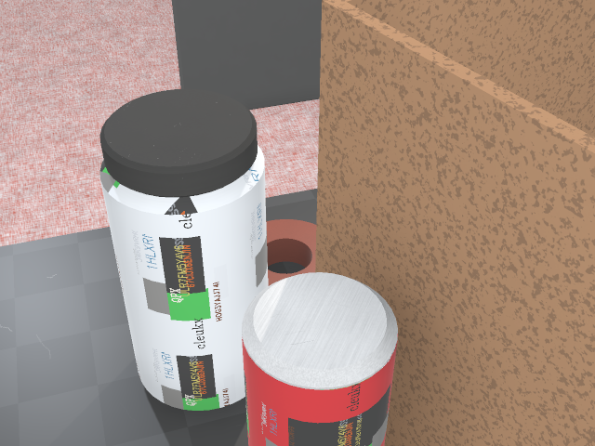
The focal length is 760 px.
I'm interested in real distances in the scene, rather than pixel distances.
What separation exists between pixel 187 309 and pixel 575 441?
17.5 cm

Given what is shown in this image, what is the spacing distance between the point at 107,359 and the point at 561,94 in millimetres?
271

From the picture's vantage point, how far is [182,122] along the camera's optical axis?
0.32 meters

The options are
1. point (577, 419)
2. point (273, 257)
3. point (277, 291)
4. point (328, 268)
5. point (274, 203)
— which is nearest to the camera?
point (577, 419)

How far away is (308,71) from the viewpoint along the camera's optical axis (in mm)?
2288

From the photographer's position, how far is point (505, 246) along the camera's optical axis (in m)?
0.22

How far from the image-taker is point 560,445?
230mm

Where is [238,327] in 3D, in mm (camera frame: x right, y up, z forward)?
(-28, -49, 356)

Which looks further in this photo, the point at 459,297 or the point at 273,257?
the point at 273,257

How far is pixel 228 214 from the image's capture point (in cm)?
31.3

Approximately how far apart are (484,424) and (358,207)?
0.09 metres

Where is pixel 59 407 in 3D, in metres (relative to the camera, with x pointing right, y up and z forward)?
(-0.122, -0.095, 0.391)

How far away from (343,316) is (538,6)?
0.505 ft

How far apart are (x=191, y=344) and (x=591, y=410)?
19.1 centimetres

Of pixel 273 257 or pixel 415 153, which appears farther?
pixel 273 257

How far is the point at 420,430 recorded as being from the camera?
0.30 metres

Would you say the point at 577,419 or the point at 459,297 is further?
the point at 459,297

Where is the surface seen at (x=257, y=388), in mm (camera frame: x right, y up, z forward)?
(-14, -55, 255)

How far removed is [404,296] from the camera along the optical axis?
0.896 ft

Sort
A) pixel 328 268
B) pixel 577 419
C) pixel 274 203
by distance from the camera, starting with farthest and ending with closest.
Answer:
pixel 274 203, pixel 328 268, pixel 577 419

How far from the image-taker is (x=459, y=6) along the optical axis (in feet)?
0.92

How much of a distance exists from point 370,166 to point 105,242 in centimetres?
27.7

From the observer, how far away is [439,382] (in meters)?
0.28
